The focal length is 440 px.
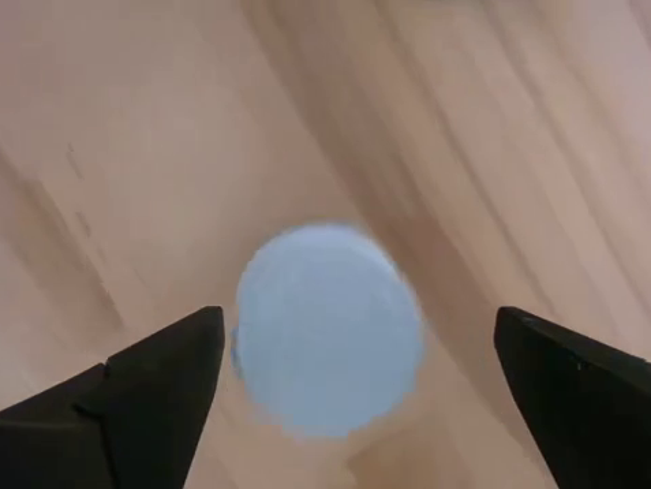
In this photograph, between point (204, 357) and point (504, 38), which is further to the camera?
point (504, 38)

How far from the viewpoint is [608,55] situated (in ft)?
0.62

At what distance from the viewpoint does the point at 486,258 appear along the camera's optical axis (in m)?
0.19

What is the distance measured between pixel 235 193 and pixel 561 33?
15.4 centimetres

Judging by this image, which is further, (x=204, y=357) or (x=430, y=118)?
(x=430, y=118)

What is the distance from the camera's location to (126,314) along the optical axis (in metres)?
0.19

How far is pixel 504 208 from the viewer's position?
0.19m

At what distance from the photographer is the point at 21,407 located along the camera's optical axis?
59 millimetres

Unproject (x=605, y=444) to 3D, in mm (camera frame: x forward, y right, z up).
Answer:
(72, 46, -33)

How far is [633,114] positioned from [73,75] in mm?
238

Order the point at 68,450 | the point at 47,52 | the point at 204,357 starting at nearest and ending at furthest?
the point at 68,450
the point at 204,357
the point at 47,52

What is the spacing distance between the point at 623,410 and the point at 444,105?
147 mm

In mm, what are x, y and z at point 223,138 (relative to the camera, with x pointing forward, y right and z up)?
(183, -42, 44)

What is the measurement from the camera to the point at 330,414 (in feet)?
0.32

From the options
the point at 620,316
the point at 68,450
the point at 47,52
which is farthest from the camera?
the point at 620,316

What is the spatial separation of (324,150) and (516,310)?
11.0 centimetres

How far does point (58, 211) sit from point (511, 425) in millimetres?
219

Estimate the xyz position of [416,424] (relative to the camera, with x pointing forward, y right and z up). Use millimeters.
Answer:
(198, 41, -81)

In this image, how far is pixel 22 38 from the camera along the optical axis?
0.17 metres

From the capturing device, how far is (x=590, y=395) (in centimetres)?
7.5

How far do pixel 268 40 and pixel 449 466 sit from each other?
0.20 meters

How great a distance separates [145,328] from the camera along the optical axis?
18.8 centimetres

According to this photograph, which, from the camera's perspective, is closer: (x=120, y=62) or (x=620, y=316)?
(x=120, y=62)
